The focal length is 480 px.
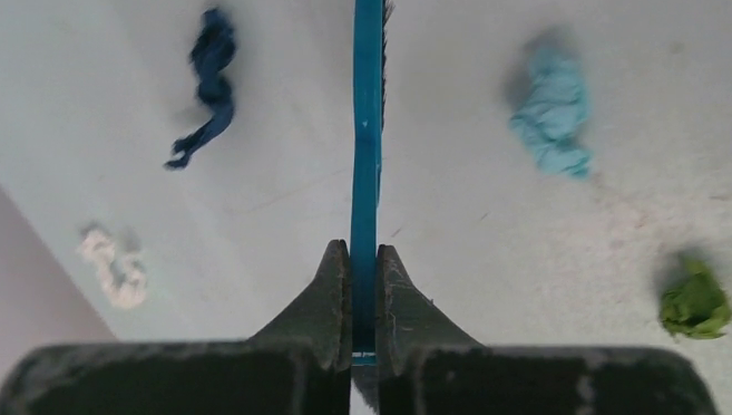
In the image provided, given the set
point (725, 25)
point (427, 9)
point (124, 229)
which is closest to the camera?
point (725, 25)

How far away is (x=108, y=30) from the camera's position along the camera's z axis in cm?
31.7

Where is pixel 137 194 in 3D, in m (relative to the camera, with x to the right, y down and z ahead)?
(-0.185, -0.011, 0.390)

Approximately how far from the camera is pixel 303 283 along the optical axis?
367 millimetres

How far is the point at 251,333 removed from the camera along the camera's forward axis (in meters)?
0.425

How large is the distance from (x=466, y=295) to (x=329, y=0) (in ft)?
0.646

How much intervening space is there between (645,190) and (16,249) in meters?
0.600

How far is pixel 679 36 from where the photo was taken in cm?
19.8

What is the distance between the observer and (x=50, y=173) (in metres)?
0.422

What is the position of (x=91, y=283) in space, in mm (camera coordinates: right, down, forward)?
(-277, 77, 490)

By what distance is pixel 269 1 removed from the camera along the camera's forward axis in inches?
10.32

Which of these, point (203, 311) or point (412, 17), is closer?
point (412, 17)

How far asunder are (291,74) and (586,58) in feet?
0.523

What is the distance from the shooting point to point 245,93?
299 millimetres

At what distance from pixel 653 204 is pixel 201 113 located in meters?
0.276

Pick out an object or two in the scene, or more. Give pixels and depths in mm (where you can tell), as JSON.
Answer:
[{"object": "thin blue hand brush", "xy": [367, 93]}, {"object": "dark blue strip", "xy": [212, 87], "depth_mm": 282}]

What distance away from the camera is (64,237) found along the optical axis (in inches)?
18.31

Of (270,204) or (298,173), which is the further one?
(270,204)
